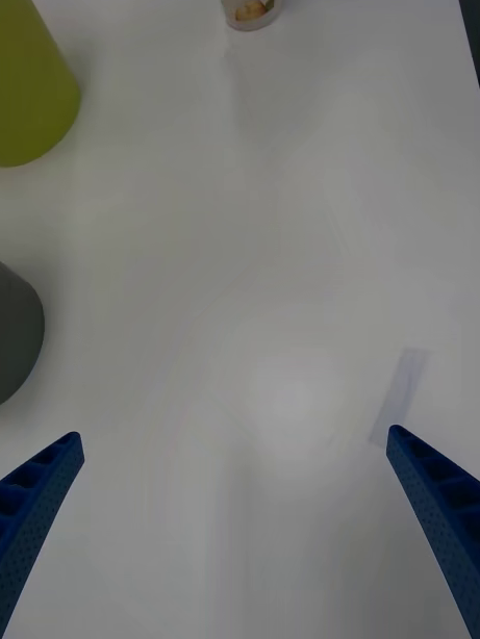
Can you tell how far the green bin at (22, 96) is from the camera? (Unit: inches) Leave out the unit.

16.9

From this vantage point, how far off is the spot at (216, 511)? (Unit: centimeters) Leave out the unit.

32.5

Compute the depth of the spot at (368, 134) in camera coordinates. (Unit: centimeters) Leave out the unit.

41.6

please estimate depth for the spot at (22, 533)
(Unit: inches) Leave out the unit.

4.3

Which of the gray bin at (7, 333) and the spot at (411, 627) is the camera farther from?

gray bin at (7, 333)

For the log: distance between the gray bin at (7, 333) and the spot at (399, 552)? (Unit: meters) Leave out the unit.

0.359

